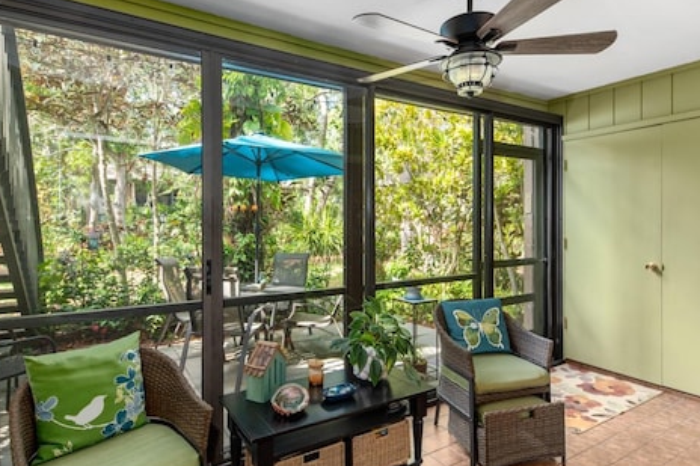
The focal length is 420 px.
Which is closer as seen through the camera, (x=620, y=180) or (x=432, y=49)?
(x=432, y=49)

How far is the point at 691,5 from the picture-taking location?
97.1 inches

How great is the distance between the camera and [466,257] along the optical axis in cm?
387

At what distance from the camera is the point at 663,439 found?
2.88 meters

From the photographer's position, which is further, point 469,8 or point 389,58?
point 389,58

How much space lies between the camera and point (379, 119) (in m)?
3.28

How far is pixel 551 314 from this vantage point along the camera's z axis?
4471 millimetres

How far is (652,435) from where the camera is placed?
294 centimetres

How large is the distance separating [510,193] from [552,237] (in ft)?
2.37

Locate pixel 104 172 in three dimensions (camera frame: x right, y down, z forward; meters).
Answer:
(-1.33, -0.33, 2.25)

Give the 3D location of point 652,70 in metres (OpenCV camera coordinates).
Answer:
(2.53, -1.37, 3.59)

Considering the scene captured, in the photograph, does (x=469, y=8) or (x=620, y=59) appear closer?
(x=469, y=8)

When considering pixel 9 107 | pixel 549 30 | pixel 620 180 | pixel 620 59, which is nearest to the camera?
pixel 9 107

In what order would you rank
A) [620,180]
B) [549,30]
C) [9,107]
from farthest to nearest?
[620,180]
[549,30]
[9,107]

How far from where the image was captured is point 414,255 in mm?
3569

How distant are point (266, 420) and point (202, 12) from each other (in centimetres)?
227

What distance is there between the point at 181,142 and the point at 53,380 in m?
1.37

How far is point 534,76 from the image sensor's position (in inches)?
145

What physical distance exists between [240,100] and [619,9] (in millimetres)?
2310

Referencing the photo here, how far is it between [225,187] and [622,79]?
11.8 ft

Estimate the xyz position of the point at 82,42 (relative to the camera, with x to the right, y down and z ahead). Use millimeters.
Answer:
(-1413, -1002, 2175)

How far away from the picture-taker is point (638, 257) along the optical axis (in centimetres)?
386

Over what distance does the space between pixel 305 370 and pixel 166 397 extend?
1.00 meters
